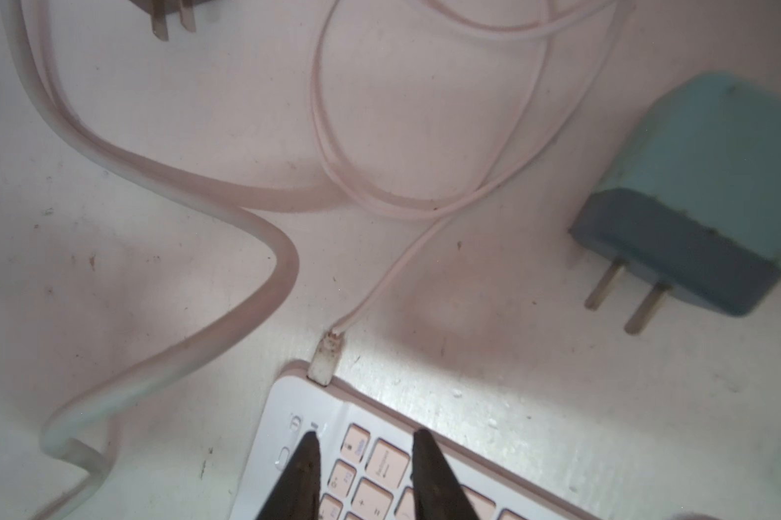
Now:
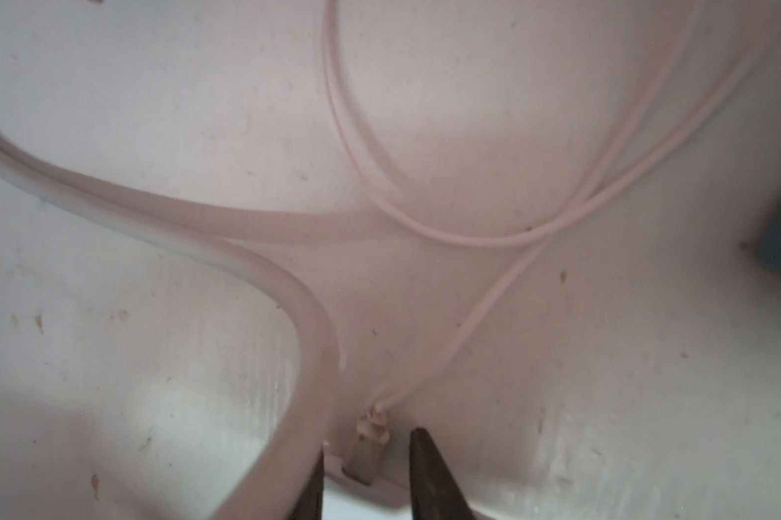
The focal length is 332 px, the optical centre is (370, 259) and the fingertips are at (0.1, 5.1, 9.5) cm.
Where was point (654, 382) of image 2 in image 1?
[514, 319]
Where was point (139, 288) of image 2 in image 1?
[171, 240]
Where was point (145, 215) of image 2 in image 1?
[180, 186]
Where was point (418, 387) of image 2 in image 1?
[361, 317]
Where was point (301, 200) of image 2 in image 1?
[290, 182]
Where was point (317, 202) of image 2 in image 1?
[301, 184]
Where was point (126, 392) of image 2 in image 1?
[153, 317]
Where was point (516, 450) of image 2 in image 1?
[426, 366]
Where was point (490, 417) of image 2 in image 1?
[409, 342]
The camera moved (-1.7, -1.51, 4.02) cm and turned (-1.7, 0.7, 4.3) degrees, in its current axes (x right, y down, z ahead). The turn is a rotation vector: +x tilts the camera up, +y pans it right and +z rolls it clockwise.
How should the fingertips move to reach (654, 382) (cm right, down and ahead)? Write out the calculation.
Same point in image 1: (514, 319)
Lens distortion: small
With the camera's turn undone = (514, 319) rotated by (1.7, -0.7, -4.3) degrees = (512, 298)
Shift in x = 512 - 654 = -142 px
Pixels from centre = 512 - 370 = 142 px
Depth = (focal length * move right - pixels from centre * move ahead) / shift = (332 * (-1.7) - 142 * 4.02) / (-142) = (-564.4 - 570.84) / (-142) = -1135.24 / (-142) = 8.0 cm
Right of the camera ~ 6.9 cm
Down from the camera ~ 2.8 cm
From the fingertips = (right, down, depth) - fingertips = (6.9, 2.8, 8.0) - (0.1, 5.1, 9.5) = (6.8, -2.3, -1.5) cm
Between the fingers? no
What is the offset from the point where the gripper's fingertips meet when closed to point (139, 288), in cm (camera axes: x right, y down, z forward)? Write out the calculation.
Same point in image 1: (171, 240)
Lens distortion: small, but non-square pixels can throw off triangulation
Estimated depth ~ 10.9 cm
Right of the camera = (x - centre x) * depth / focal length = (139 - 370) * 10.9 / 332 = -7.6 cm
Down from the camera = (y - centre y) * depth / focal length = (288 - 259) * 10.9 / 332 = 1.0 cm
From the fingertips = (right, down, depth) - fingertips = (-7.6, 1.0, 10.9) - (0.1, 5.1, 9.5) = (-7.7, -4.1, 1.4) cm
Between the fingers? no
